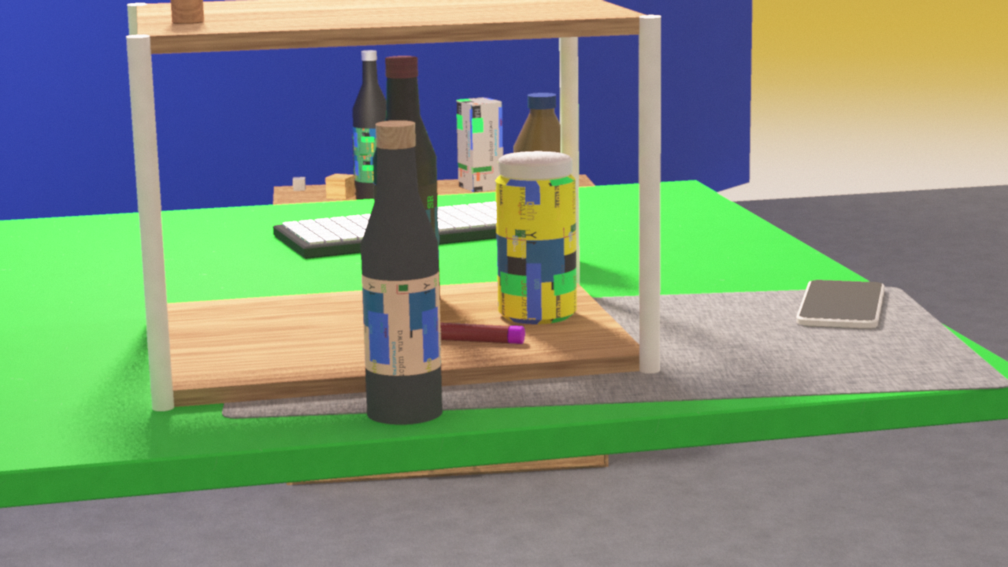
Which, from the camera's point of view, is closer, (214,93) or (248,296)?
(248,296)

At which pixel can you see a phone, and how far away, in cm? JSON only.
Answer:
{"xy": [841, 304], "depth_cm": 169.1}

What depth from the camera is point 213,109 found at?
4.607m

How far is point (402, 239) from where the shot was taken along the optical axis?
53.59 inches

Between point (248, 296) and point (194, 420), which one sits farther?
point (248, 296)

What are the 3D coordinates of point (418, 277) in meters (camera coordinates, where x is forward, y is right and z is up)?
(1.369, -0.065, 0.005)

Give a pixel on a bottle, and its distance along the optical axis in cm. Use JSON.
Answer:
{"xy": [400, 290], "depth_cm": 136.7}

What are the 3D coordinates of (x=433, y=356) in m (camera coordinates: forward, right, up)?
(1.394, -0.055, -0.057)

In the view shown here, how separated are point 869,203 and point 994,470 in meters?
2.760

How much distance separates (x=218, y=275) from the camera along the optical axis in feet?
6.206

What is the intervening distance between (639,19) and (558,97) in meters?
4.328

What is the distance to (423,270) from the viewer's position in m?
1.371

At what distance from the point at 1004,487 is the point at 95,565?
178.4 centimetres

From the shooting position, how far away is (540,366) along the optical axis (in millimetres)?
1503

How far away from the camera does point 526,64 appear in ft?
18.389

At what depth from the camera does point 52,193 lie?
424.4 cm

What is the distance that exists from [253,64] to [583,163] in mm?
1535

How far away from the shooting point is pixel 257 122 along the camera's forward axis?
186.44 inches

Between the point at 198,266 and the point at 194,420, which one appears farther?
the point at 198,266
